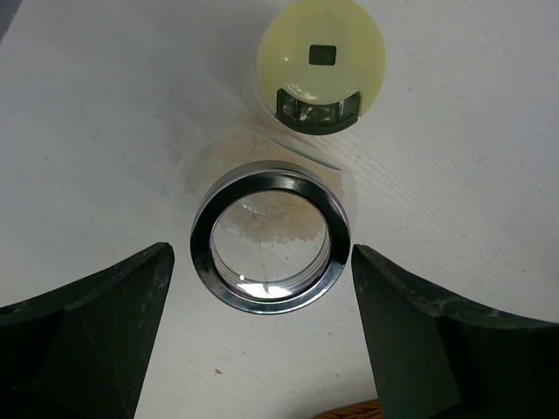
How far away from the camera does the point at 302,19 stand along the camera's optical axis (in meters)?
0.12

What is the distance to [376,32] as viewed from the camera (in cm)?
11.8

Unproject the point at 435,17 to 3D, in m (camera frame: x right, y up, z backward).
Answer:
(0.103, 0.124, -0.215)

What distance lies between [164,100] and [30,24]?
0.09 m

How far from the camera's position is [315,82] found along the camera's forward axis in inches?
4.83

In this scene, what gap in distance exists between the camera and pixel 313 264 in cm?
16.3

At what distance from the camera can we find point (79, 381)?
3.21 inches

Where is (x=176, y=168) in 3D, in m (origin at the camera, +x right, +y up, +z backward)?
(-0.066, 0.030, -0.236)

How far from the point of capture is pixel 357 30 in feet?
0.39

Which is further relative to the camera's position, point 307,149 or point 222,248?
point 222,248

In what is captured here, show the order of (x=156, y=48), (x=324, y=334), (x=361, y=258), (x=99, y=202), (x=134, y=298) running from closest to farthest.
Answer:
(x=134, y=298)
(x=361, y=258)
(x=156, y=48)
(x=99, y=202)
(x=324, y=334)

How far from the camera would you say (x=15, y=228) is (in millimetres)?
243

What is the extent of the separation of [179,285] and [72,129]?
0.437 ft

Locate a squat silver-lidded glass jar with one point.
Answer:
[272, 236]

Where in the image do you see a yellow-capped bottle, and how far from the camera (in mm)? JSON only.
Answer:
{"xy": [321, 65], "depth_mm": 121}

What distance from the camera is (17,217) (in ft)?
0.79

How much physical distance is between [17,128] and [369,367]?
0.33m

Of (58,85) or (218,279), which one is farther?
(58,85)

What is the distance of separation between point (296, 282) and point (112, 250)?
16.1cm
